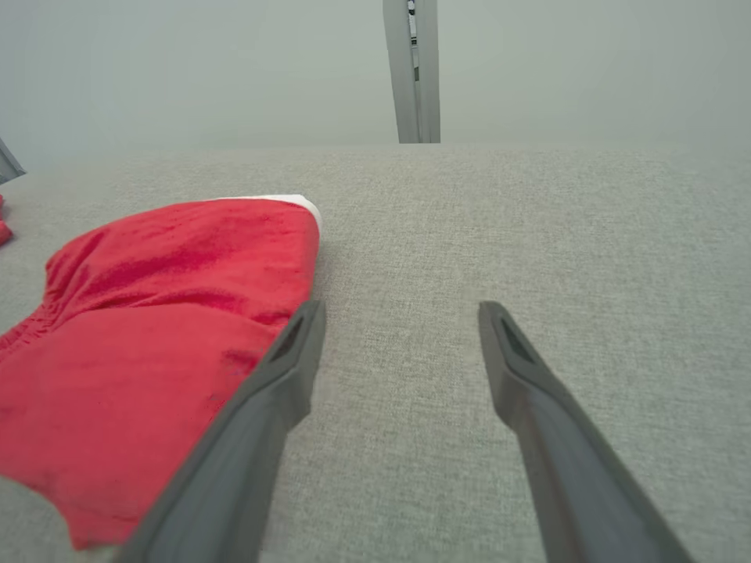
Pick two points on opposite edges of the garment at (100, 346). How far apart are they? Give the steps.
Real span ≈ 14.2 cm
Edge pixels: (4, 475), (211, 201)
Span in the image = √((211 - 4)² + (475 - 201)²) = 343 px
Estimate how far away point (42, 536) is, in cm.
14.8
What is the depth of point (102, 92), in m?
0.739
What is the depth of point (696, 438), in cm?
14.0
